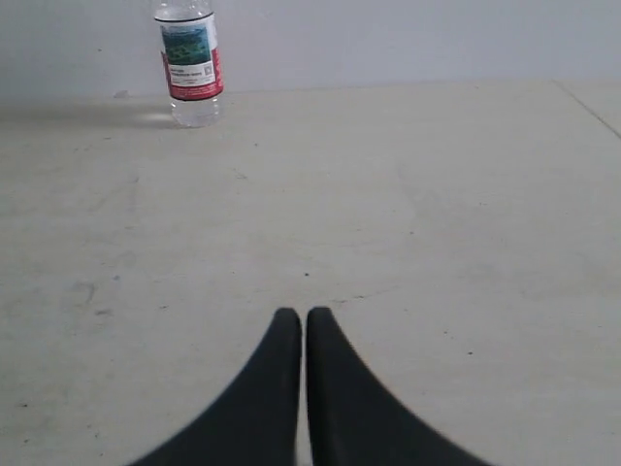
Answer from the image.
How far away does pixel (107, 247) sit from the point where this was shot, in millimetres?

411 mm from the camera.

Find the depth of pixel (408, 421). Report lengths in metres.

The depth is 0.070 m.

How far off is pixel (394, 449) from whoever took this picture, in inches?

Around 2.4 in.

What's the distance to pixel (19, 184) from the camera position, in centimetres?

Its depth is about 49.9 cm.

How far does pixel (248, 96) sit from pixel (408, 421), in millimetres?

I'd say 639 mm.

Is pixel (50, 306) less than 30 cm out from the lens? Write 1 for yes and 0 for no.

0

